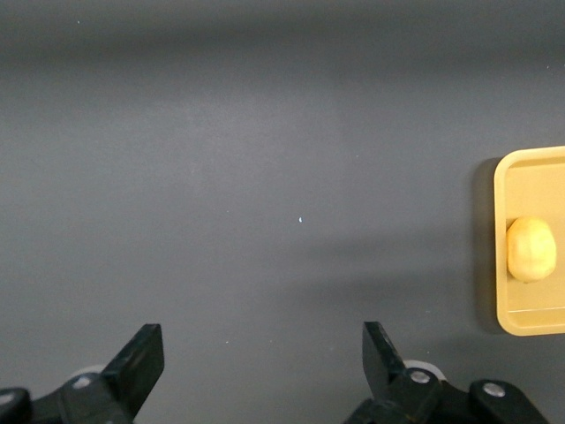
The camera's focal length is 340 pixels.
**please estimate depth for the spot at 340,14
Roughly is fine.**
47cm

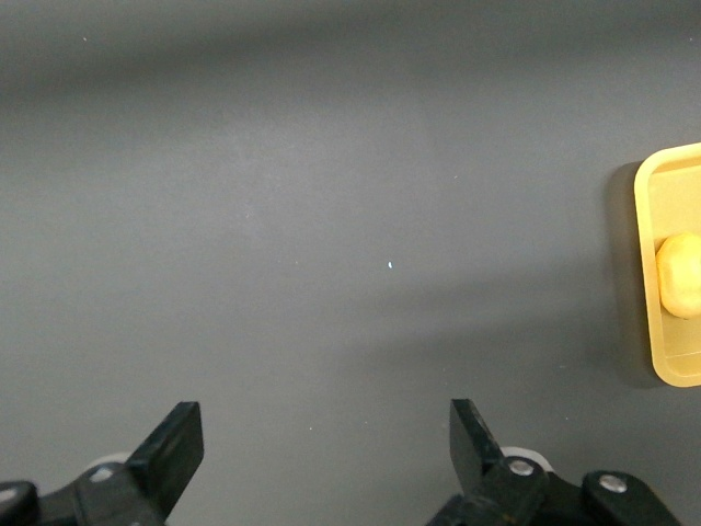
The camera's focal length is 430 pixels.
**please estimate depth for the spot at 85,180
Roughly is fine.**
48cm

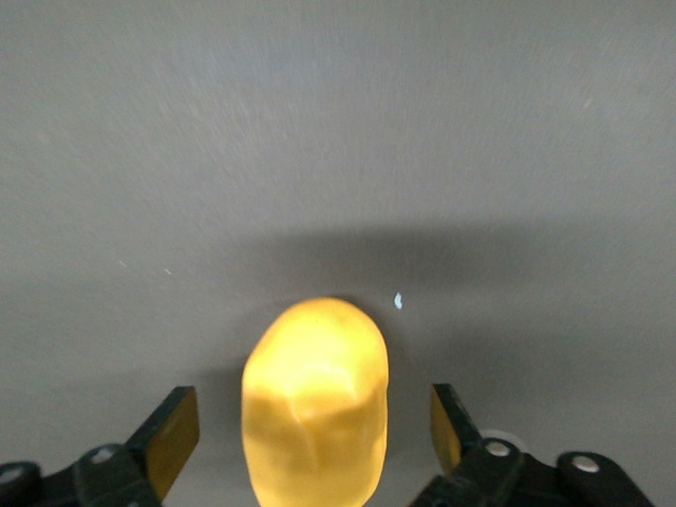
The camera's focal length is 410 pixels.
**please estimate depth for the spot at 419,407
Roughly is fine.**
20cm

